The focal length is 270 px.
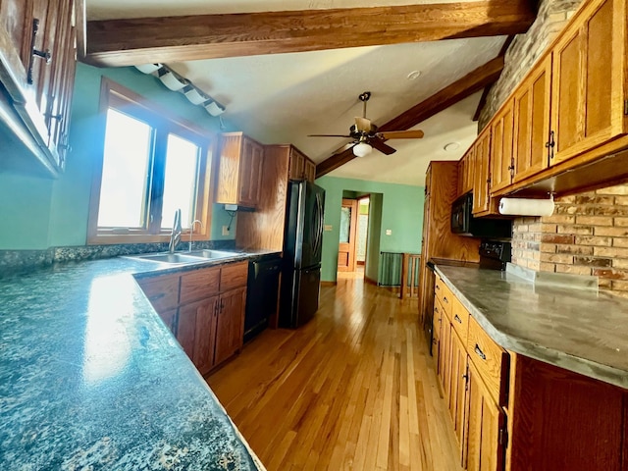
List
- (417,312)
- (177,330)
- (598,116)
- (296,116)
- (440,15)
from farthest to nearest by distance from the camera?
(417,312) > (296,116) > (440,15) > (177,330) > (598,116)

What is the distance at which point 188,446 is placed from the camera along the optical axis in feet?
1.09

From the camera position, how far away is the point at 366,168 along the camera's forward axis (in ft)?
19.5

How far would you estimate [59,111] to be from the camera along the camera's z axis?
1.13 metres

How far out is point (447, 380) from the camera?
182 cm

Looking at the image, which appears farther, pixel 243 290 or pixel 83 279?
pixel 243 290

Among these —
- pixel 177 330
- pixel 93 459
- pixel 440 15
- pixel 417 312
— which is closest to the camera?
pixel 93 459

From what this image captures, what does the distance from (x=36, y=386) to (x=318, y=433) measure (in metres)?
1.59

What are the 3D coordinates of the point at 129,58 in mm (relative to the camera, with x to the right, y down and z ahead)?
(-1229, -1177, 1797)

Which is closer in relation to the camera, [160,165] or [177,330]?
[177,330]

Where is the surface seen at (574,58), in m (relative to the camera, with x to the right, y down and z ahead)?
(1.14, -0.77, 1.18)

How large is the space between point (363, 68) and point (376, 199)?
4.19m

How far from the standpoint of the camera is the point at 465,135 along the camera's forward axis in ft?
16.1

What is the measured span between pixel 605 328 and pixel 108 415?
4.79 feet

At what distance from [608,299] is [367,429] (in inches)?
59.8

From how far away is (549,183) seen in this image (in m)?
1.49

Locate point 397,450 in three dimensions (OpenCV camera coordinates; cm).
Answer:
(47, 121, 152)

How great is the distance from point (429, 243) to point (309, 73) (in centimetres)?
243

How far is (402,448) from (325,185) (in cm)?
531

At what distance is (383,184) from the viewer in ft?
21.3

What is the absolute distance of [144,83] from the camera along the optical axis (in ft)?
7.39

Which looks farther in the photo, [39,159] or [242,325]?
[242,325]

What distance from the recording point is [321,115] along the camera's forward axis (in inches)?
147
